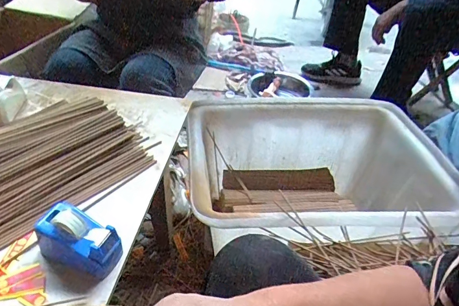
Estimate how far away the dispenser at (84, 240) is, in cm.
45.4
